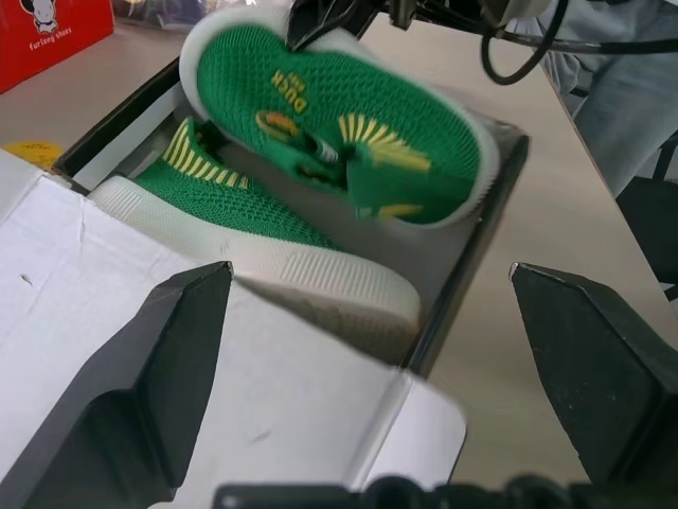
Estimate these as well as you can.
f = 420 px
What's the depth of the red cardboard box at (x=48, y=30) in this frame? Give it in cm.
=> 35.8 cm
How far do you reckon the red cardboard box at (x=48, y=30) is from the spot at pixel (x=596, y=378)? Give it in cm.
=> 46.7 cm
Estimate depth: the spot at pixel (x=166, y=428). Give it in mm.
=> 65 mm
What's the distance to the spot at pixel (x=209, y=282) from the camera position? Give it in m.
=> 0.086 m
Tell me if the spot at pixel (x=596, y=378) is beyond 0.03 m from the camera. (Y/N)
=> Y
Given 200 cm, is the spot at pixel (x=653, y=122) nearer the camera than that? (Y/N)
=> Y
